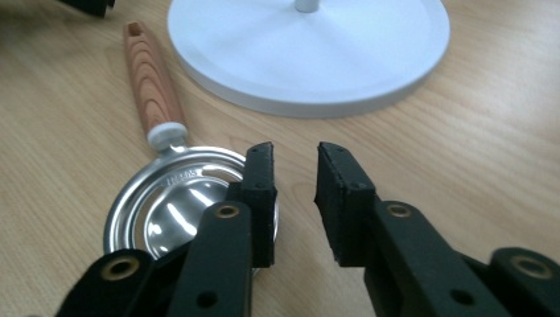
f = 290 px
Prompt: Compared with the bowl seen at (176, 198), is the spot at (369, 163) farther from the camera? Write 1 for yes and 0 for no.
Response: 1

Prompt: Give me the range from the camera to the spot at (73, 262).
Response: approximately 0.125 meters

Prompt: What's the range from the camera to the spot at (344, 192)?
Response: approximately 0.076 meters

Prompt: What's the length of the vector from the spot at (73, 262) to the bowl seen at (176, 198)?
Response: approximately 0.055 meters

